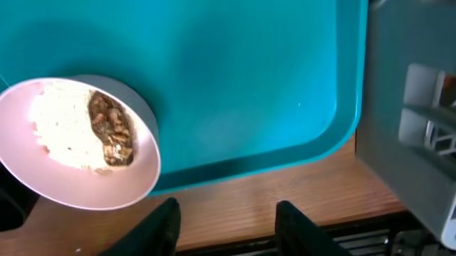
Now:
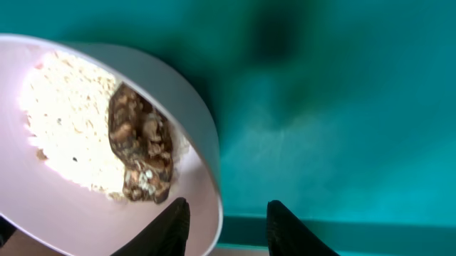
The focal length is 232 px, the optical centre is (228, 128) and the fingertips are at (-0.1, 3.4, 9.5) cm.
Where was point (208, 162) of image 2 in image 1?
[152, 131]
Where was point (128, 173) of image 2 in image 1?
[105, 148]
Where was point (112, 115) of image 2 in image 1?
[91, 110]
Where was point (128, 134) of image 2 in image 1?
[102, 118]
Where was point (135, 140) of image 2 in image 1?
[106, 121]
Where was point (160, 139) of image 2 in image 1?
[121, 122]
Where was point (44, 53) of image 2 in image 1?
[44, 86]
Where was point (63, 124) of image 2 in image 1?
[59, 125]
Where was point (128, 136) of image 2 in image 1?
[102, 120]
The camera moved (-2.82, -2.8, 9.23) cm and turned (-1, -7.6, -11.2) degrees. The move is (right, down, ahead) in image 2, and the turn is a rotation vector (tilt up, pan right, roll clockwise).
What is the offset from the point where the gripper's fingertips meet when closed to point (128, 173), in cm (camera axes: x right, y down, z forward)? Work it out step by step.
In image 1: (105, 148)
Lens distortion: small
With the camera's turn undone = (105, 148) rotated by (1, 7.6, 11.2) degrees = (141, 123)
Parallax in y = 123 - 173 = -50 px
Pixels from centre = 123 - 128 = -5 px
Depth = (focal length * move down - pixels from centre * move ahead) / parallax = (232 * (-2.8) - (-5) * 9.23) / (-50) = (-649.6 - (-46.15)) / (-50) = -603.45 / (-50) = 12.1 cm
Right of the camera = (x - centre x) * depth / focal length = (128 - 228) * 12.1 / 232 = -5.2 cm
Down from the camera = (y - centre y) * depth / focal length = (173 - 128) * 12.1 / 232 = 2.3 cm
Offset = (right, down, depth) - fingertips = (-5.2, 2.3, 12.1) - (-0.1, 3.4, 9.5) = (-5.1, -1.1, 2.6) cm
Between the fingers? no
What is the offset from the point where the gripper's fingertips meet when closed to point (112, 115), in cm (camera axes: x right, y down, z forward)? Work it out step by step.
In image 1: (91, 110)
Lens distortion: small
With the camera's turn undone = (91, 110) rotated by (1, 7.6, 11.2) degrees = (135, 85)
Parallax in y = 85 - 115 = -30 px
Pixels from centre = 85 - 128 = -43 px
Depth = (focal length * move down - pixels from centre * move ahead) / parallax = (232 * (-2.8) - (-43) * 9.23) / (-30) = (-649.6 - (-396.89)) / (-30) = -252.71 / (-30) = 8.4 cm
Right of the camera = (x - centre x) * depth / focal length = (112 - 228) * 8.4 / 232 = -4.2 cm
Down from the camera = (y - centre y) * depth / focal length = (115 - 128) * 8.4 / 232 = -0.5 cm
Offset = (right, down, depth) - fingertips = (-4.2, -0.5, 8.4) - (-0.1, 3.4, 9.5) = (-4.1, -3.9, -1.1) cm
Between the fingers? no
